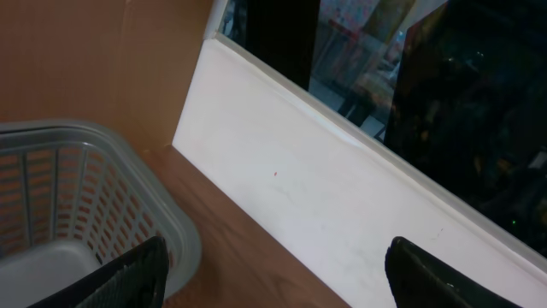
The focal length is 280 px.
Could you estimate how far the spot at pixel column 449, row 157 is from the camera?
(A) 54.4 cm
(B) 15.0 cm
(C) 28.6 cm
A
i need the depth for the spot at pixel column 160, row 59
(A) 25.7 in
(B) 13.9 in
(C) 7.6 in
A
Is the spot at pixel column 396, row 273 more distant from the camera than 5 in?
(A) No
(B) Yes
A
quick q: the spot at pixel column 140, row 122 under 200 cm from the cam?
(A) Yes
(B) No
A
